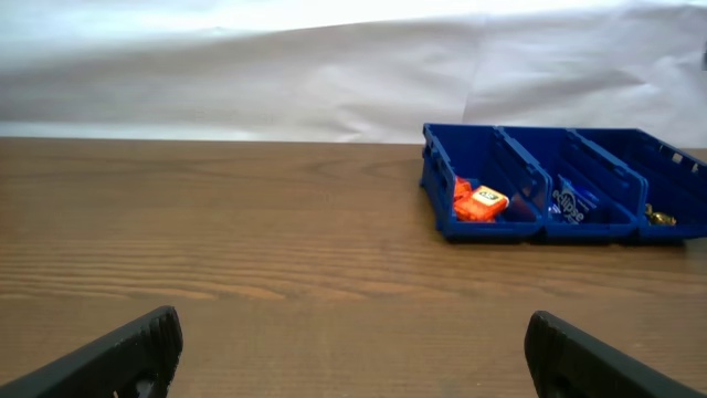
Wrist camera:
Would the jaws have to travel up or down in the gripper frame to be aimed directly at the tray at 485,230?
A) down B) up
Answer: A
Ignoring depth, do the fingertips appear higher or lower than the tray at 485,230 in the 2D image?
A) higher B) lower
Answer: B
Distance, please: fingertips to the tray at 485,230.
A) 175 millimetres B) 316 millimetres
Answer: B
